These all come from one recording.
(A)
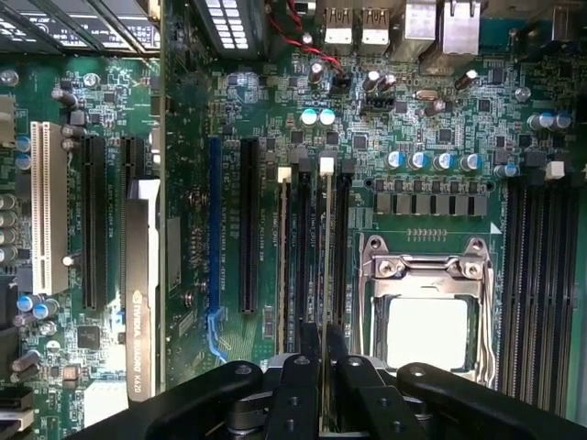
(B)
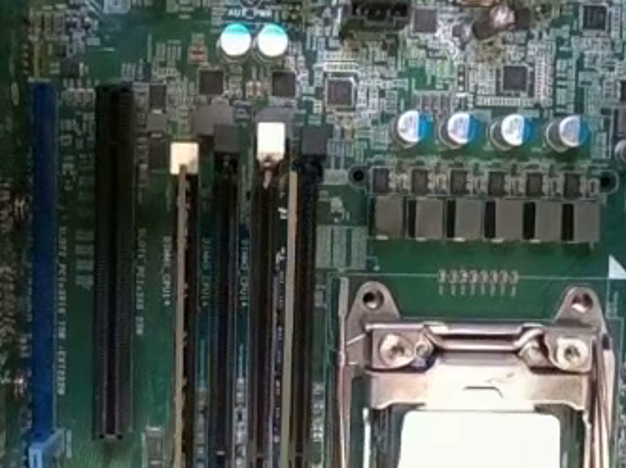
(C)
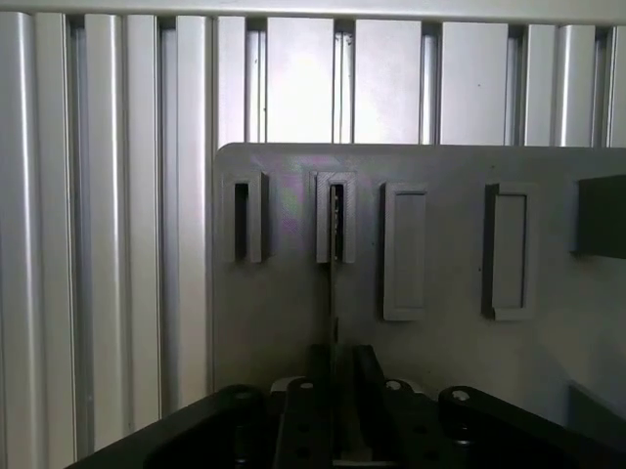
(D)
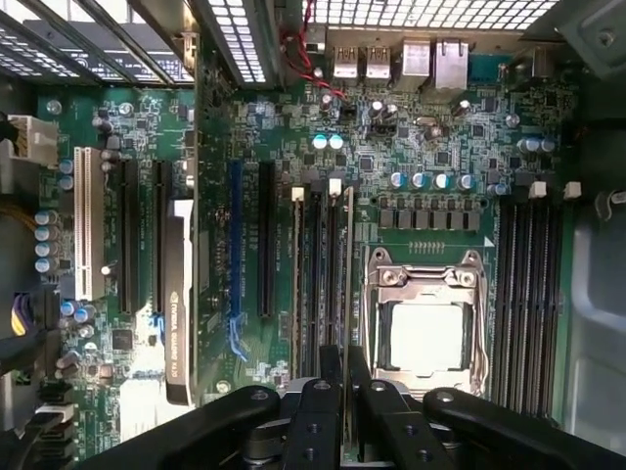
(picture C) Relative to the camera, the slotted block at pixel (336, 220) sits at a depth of 14.9 centimetres.
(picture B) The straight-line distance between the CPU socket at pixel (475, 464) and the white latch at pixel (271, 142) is 9.9 centimetres.
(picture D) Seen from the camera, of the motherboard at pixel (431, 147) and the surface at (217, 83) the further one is the motherboard at pixel (431, 147).
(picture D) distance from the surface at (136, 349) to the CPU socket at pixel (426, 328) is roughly 17.5 centimetres
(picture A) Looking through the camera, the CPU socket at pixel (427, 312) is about 19.1 centimetres away.
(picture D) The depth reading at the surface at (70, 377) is 23.2 centimetres.
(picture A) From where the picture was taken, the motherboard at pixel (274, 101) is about 19.0 centimetres away.
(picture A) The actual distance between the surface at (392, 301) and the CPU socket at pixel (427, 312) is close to 2.0 centimetres.
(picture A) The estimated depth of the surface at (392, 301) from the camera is 19.0 centimetres.
